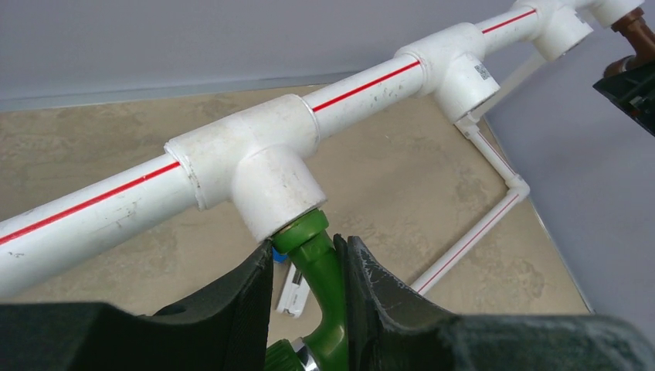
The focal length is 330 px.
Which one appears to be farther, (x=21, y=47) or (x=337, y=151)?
(x=337, y=151)

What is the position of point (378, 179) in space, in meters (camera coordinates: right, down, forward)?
(0.087, -0.017, 0.631)

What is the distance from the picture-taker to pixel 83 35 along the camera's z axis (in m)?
0.444

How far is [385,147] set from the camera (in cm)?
66.7

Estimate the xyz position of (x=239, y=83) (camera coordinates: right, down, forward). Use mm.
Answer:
(-175, -196, 619)

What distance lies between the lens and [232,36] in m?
0.529

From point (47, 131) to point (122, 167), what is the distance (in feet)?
0.384

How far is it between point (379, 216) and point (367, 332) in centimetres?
52.2

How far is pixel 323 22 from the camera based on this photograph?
1.857 feet

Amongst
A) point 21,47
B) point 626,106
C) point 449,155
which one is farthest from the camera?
point 449,155

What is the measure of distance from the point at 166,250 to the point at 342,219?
277mm

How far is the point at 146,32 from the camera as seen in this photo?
1.542 feet

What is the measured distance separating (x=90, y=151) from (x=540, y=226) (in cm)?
85.4

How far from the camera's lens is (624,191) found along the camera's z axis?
2.014ft

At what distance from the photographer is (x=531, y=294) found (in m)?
0.636

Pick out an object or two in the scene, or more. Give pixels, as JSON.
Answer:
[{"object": "tee fitting", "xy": [263, 165]}]

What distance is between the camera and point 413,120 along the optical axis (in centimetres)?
71.9

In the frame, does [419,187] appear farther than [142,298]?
Yes
